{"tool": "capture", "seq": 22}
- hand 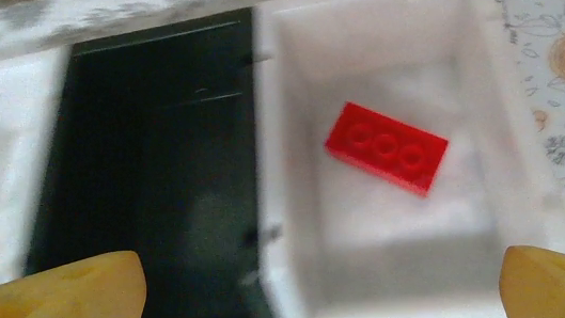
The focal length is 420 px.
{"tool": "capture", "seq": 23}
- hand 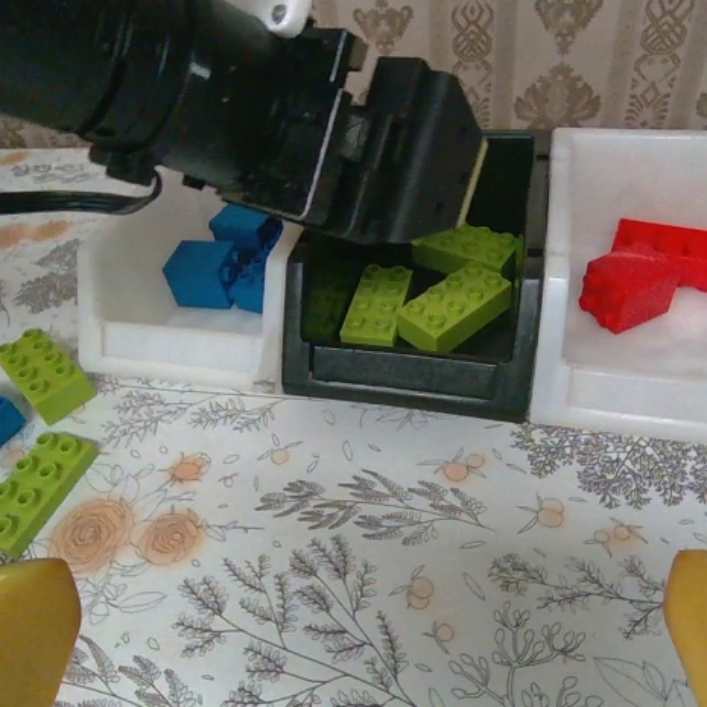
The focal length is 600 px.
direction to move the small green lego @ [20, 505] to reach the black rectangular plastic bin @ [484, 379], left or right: right
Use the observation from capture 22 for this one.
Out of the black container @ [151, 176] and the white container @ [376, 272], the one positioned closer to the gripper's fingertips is the white container.
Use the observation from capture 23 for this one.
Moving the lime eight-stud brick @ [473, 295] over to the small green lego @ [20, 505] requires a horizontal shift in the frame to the left.
